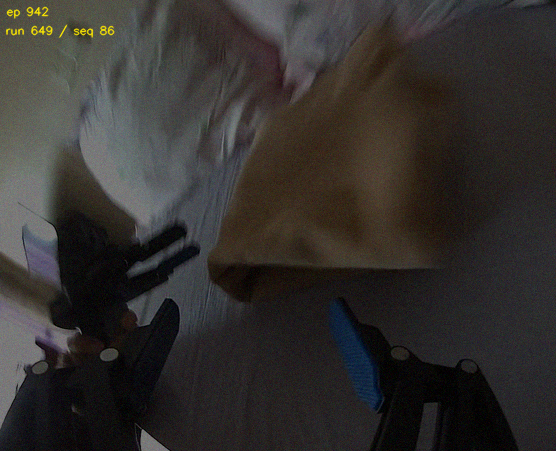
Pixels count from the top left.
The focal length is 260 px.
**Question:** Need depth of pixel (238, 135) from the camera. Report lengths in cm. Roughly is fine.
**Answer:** Roughly 41 centimetres

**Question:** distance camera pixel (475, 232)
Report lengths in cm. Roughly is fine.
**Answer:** Roughly 14 centimetres

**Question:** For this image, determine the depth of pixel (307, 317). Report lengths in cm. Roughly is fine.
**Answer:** Roughly 21 centimetres

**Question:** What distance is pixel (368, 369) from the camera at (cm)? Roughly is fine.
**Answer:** Roughly 7 centimetres

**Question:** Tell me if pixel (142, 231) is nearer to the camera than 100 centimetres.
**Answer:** Yes

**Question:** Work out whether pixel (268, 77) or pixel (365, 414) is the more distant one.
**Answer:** Pixel (268, 77)

